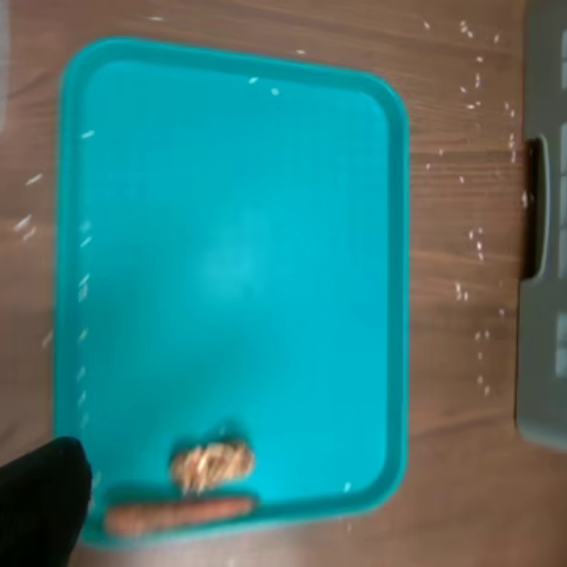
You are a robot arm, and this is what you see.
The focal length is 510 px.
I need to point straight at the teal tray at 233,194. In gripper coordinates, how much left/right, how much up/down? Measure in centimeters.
9.0 cm to the left and 5.6 cm down
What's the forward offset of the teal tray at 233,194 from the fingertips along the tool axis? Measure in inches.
14.7 in
